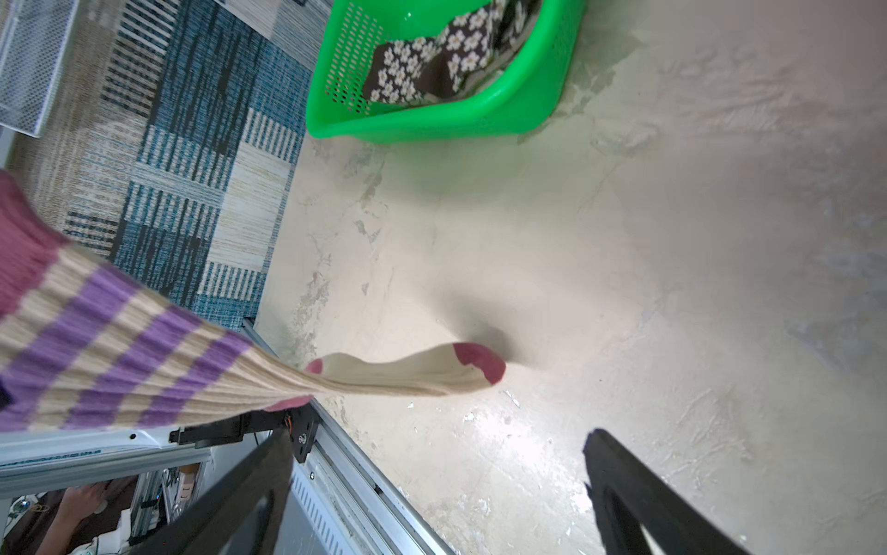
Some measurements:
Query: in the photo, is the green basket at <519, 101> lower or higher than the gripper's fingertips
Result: Higher.
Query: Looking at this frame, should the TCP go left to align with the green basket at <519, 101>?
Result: No.
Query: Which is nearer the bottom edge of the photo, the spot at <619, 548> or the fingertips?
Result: The spot at <619, 548>.
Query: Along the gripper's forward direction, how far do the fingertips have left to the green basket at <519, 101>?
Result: 223 mm.
